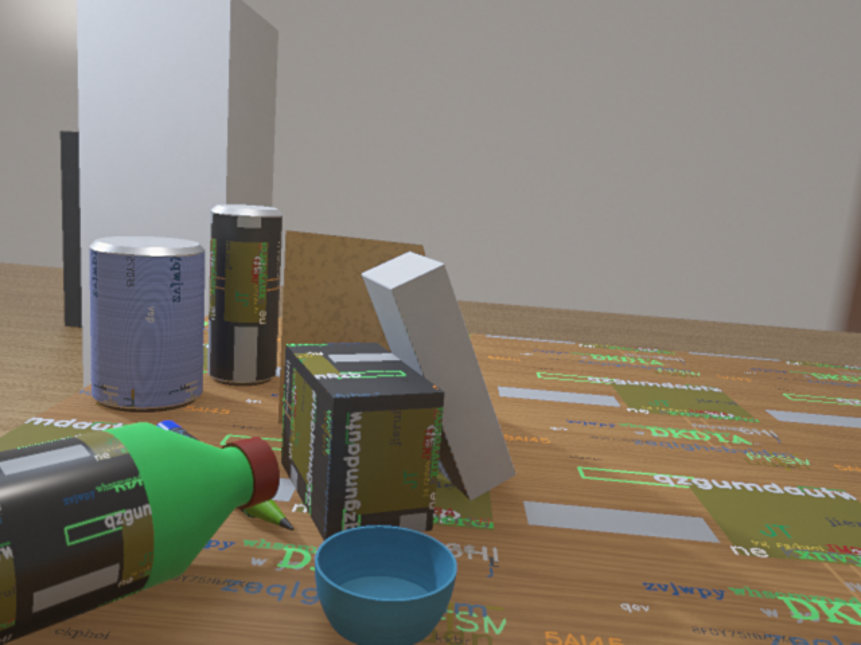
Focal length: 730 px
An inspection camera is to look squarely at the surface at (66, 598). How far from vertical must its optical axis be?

Approx. 71 deg

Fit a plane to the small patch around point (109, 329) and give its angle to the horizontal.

Approx. 90 deg

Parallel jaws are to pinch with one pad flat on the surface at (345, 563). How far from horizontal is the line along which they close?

Approx. 16 deg

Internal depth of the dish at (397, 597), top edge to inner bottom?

Approx. 20 mm

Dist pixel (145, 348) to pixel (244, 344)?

Approx. 88 mm

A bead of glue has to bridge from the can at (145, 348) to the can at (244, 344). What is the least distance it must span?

Approx. 18 mm

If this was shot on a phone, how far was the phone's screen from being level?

Approx. 78 deg

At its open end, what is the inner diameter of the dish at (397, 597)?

Approx. 52 mm

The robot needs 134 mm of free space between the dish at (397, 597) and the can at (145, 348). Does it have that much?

Yes

